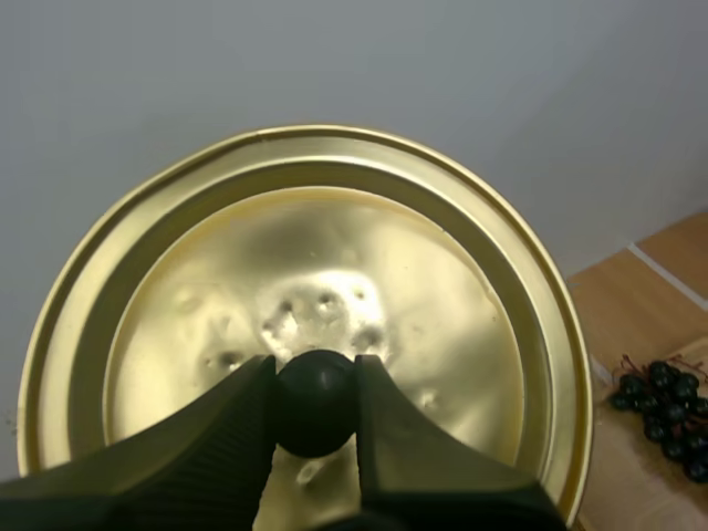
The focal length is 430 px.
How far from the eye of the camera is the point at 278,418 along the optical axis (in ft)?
0.37

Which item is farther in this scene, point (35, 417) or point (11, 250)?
point (11, 250)

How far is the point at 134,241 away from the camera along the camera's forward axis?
133 mm

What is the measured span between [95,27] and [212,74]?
54 mm

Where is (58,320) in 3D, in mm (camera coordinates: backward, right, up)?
(-127, -91, -17)

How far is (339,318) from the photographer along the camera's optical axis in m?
0.14

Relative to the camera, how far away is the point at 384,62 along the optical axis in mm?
265

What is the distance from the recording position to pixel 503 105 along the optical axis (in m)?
0.34

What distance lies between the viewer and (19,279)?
0.27 meters

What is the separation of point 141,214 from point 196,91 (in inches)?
4.74

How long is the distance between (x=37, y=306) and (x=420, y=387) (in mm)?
282

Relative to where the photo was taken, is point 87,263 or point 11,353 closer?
point 87,263

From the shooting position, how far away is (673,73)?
16.40 inches

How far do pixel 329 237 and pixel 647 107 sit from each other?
45.2 cm

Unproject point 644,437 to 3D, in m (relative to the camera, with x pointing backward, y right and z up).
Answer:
(-0.413, 0.275, -0.170)

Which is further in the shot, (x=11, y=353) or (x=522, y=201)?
(x=522, y=201)

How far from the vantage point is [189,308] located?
0.453ft

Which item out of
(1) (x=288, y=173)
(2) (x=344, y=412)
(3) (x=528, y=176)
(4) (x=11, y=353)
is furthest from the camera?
(3) (x=528, y=176)

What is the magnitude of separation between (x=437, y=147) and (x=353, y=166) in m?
0.22

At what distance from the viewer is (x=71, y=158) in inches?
8.81

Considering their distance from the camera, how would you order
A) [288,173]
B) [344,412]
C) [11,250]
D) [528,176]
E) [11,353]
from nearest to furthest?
[344,412]
[288,173]
[11,250]
[11,353]
[528,176]

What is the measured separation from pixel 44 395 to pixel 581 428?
16.0 centimetres

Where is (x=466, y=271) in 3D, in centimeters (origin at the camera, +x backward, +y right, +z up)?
(-14.3, 3.5, -0.3)
